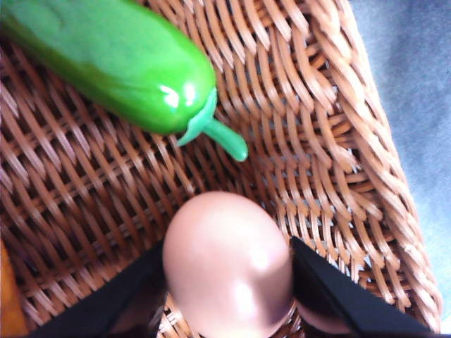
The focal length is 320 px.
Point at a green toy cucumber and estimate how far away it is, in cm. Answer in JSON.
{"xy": [106, 60], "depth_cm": 8.4}
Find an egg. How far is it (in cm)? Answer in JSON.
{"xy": [228, 265], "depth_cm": 9.1}
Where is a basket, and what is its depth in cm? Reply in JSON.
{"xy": [332, 134], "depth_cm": 10.1}
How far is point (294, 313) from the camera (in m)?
0.147
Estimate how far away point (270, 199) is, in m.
0.132
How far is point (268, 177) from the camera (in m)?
0.126
